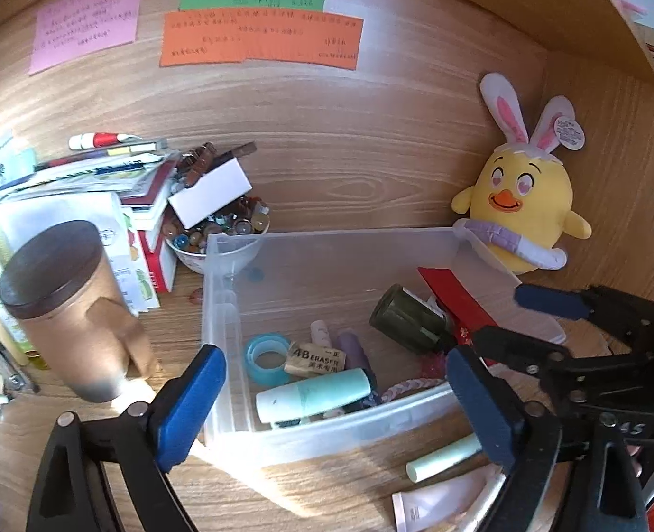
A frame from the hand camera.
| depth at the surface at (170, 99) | 9.2 in |
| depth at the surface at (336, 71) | 10.4 in |
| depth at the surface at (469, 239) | 11.1 in |
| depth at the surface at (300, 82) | 10.4 in |
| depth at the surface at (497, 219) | 12.5 in |
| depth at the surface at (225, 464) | 6.0 in |
